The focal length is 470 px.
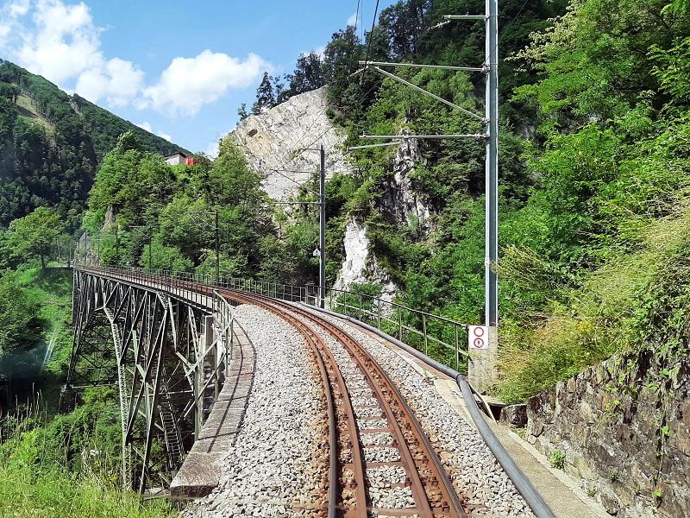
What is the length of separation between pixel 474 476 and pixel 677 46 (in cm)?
802

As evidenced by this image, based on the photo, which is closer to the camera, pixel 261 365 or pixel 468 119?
pixel 261 365

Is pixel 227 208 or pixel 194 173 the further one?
pixel 194 173

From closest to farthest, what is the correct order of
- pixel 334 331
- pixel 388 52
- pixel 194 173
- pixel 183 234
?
pixel 334 331 → pixel 183 234 → pixel 194 173 → pixel 388 52

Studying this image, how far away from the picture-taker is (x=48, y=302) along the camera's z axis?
60.8m

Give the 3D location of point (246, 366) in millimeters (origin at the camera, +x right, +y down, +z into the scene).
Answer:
(-1987, 2161, 9461)

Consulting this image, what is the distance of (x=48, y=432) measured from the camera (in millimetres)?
27422

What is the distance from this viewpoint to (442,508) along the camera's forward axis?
4.20 meters

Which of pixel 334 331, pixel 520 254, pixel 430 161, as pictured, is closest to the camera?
pixel 520 254

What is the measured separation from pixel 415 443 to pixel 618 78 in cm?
937

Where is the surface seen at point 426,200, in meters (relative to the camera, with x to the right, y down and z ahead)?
(5.89, -4.21, 33.97)

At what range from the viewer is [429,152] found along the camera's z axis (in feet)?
116

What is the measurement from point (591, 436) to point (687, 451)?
1277 millimetres

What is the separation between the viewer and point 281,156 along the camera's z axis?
59.5 m

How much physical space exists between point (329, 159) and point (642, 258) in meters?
50.3

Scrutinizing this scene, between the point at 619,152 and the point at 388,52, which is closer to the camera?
the point at 619,152

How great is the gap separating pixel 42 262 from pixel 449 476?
81134mm

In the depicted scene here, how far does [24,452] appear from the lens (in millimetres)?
13484

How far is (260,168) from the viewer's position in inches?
2301

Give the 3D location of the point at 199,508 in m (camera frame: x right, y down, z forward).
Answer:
(-1.30, 2.24, 4.22)

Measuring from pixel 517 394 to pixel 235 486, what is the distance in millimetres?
3924

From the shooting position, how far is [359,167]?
4103 cm

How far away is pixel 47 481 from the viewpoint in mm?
4730
